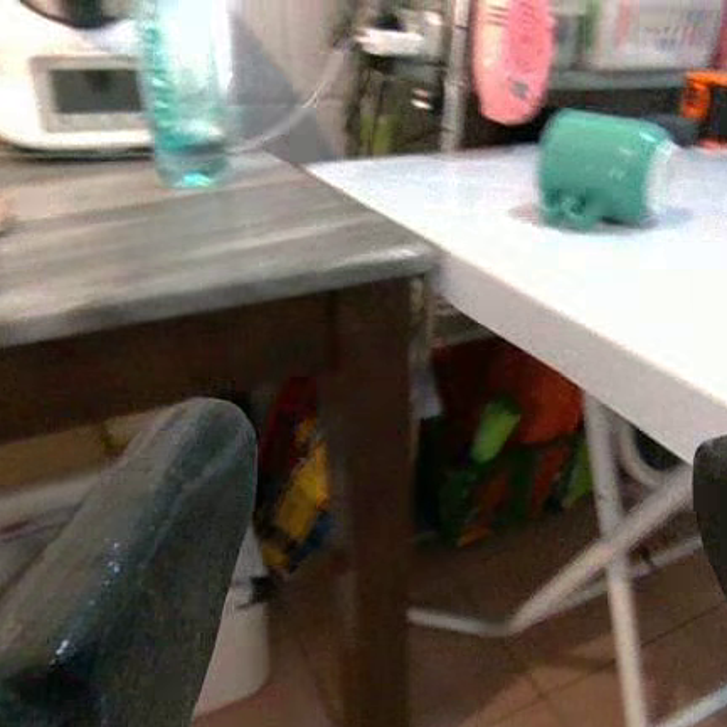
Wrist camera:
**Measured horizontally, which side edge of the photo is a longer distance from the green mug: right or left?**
Left.

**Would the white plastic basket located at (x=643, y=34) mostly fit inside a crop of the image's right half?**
Yes.

